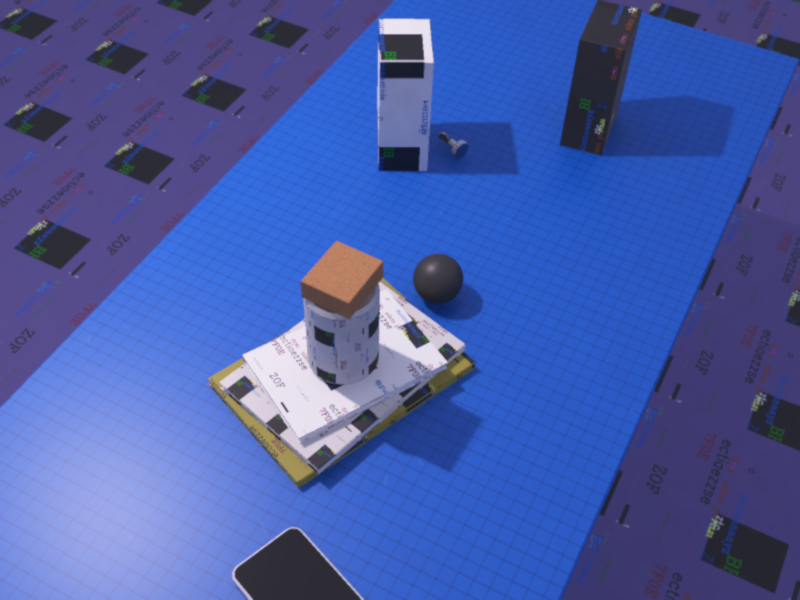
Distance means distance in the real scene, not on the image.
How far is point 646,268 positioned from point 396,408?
365mm

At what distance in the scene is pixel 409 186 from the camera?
126.9 centimetres

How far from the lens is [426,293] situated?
3.641 ft

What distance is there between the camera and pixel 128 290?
1142 mm

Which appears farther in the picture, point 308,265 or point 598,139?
point 598,139

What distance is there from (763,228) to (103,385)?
5.886ft

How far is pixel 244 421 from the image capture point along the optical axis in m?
1.016

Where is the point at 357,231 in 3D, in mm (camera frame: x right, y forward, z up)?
(-51, 1214, 83)

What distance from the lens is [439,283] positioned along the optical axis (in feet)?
3.610

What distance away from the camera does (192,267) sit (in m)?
1.168

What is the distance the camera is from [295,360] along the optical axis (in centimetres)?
104.1

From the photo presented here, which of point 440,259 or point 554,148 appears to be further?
point 554,148

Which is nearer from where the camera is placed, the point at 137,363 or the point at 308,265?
the point at 137,363

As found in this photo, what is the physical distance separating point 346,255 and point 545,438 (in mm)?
280

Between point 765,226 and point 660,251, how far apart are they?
1315mm

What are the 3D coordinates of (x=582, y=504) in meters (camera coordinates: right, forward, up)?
(0.177, 0.976, -0.199)

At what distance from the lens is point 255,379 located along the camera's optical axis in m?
1.037
